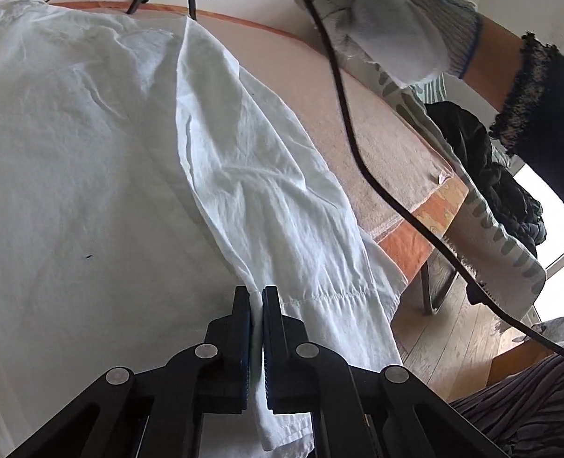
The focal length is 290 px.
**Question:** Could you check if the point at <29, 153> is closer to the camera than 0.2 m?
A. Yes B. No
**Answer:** A

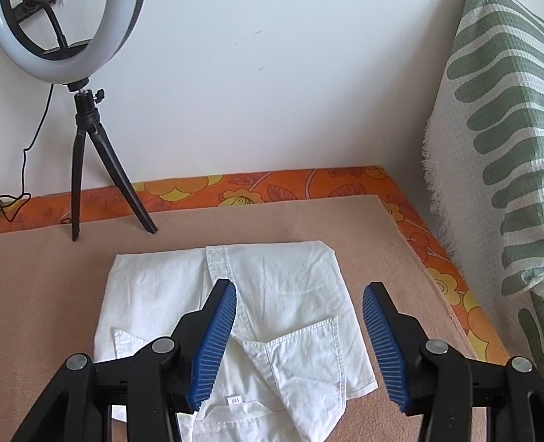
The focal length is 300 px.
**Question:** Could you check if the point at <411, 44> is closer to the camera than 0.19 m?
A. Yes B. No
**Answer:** B

